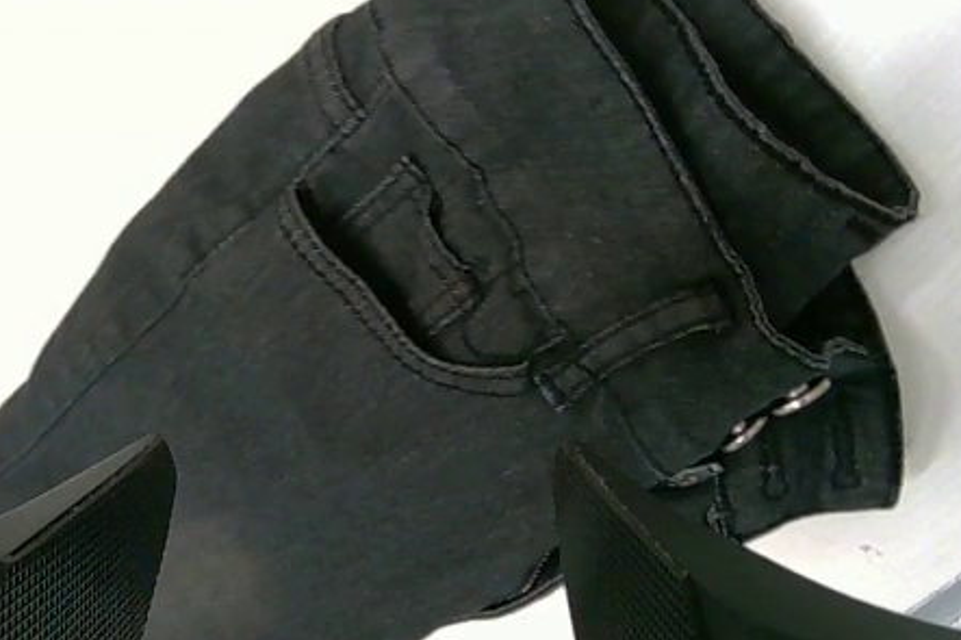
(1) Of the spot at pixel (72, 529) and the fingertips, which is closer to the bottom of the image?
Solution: the spot at pixel (72, 529)
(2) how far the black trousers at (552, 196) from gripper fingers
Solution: approximately 11.2 cm
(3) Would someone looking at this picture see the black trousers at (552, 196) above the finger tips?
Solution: yes
